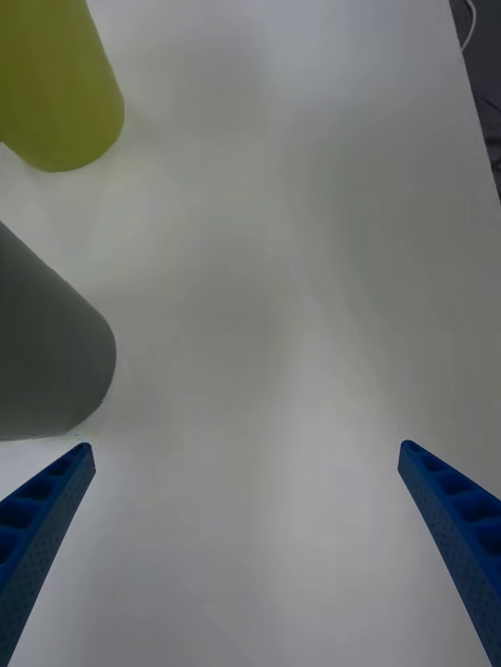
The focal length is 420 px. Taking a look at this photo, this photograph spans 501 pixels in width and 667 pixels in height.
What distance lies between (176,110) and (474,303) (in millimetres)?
436

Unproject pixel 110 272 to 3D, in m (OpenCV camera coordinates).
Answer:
(-0.165, -0.072, 0.488)

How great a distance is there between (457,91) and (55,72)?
456mm

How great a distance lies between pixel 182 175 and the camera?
513mm

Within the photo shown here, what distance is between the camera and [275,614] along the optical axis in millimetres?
373

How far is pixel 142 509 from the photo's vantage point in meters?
0.41

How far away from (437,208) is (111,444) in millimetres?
440

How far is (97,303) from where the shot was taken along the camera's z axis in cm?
47.8

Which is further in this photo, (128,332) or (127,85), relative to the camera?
(127,85)

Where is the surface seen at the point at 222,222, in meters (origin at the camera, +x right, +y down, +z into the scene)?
(-0.034, -0.130, 0.489)

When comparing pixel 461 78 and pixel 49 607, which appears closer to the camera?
pixel 49 607

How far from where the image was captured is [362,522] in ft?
1.27

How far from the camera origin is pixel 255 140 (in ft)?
1.69

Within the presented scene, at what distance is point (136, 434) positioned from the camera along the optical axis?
0.43m

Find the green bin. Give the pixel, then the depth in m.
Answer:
(51, 86), 0.418 m

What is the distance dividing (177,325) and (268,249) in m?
0.13

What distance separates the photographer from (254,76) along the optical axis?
54.2 centimetres

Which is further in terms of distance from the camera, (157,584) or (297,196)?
(297,196)
